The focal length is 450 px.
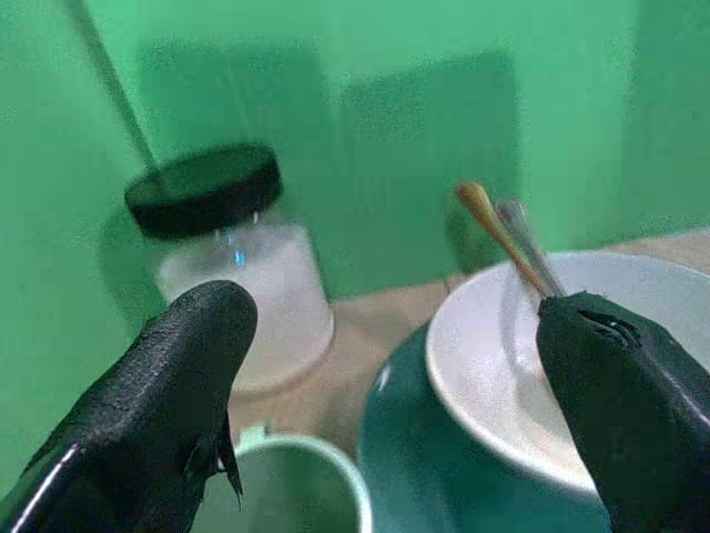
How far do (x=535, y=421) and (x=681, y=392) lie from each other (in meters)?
0.214

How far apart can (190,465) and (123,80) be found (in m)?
0.323

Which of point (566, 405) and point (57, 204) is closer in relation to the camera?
point (566, 405)

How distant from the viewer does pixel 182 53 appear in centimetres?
30.7

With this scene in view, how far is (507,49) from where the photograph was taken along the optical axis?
1.034 feet

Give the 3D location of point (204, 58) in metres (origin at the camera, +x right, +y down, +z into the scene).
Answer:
(-0.106, -0.142, 0.309)

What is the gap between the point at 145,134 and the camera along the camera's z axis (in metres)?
0.337

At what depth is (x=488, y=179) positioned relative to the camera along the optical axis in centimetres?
36.4

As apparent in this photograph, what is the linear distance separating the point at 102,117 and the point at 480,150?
0.894ft

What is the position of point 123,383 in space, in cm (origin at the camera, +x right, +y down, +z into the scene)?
(-3.3, 1.7, 6.3)

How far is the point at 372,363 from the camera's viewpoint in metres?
0.336

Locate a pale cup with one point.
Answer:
(293, 489)

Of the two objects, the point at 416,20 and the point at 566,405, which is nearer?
the point at 566,405

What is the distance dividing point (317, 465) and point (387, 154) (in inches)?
9.23

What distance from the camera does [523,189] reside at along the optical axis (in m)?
0.370

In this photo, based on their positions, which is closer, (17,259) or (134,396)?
(134,396)

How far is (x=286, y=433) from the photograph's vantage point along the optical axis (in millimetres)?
297

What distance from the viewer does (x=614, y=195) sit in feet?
1.246
